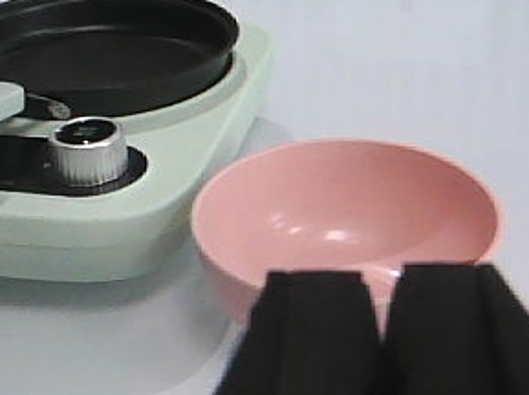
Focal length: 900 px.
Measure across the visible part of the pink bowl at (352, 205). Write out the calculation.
Actual size ≈ 12.9 cm
Edge pixels: (195, 235), (500, 219)
Size in the image = sqrt((500 - 195)^2 + (235 - 219)^2) = 305 px
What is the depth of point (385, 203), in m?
0.440
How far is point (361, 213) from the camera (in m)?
0.440
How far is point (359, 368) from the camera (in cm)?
9.2
